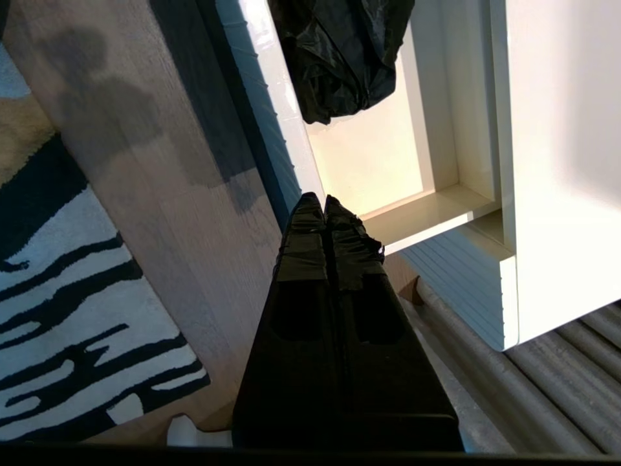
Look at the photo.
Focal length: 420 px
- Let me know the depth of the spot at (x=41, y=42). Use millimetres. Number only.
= 569
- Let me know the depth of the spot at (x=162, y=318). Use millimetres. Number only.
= 803
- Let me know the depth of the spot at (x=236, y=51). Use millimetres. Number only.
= 314
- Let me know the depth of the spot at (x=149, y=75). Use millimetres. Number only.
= 630
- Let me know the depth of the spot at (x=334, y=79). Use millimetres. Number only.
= 339
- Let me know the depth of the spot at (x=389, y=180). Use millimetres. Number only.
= 493
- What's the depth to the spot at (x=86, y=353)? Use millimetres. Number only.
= 782
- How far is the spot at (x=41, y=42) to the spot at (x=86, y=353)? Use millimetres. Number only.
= 554
